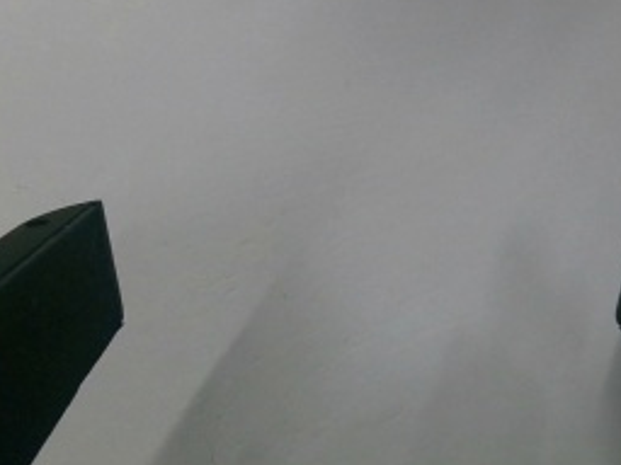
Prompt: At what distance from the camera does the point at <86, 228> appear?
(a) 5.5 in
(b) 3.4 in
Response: b

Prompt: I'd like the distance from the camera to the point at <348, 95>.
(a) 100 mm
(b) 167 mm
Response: b

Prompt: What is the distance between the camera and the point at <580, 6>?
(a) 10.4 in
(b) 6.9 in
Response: b

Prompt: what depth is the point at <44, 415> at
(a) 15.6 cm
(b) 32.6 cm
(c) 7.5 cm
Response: c

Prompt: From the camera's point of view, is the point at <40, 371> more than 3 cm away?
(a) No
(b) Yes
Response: b

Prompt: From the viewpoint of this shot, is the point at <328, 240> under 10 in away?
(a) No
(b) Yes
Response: b

